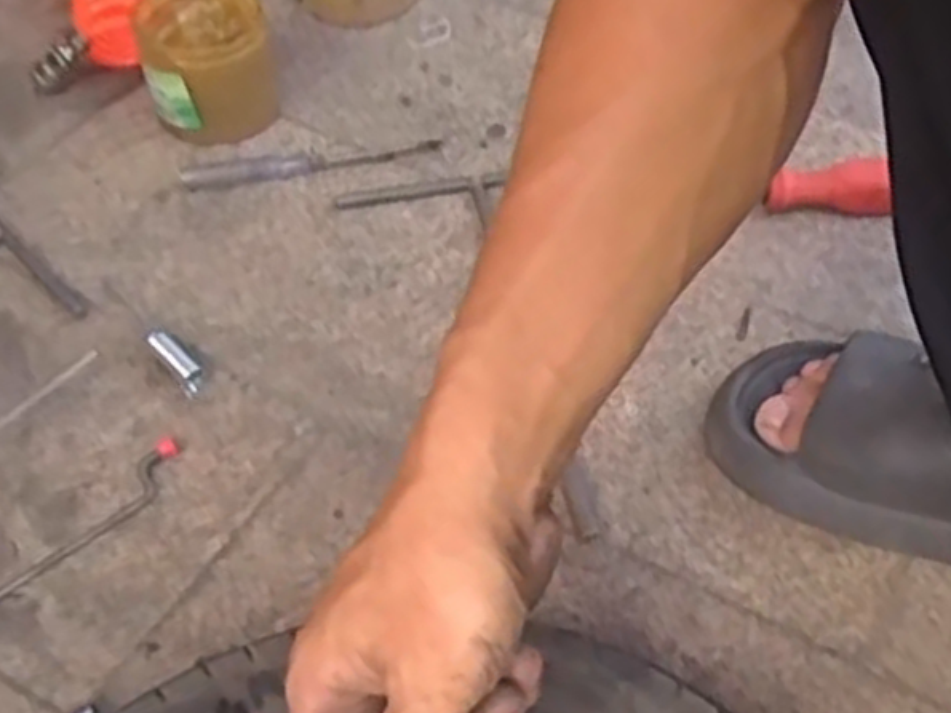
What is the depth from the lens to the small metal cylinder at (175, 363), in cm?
62.6
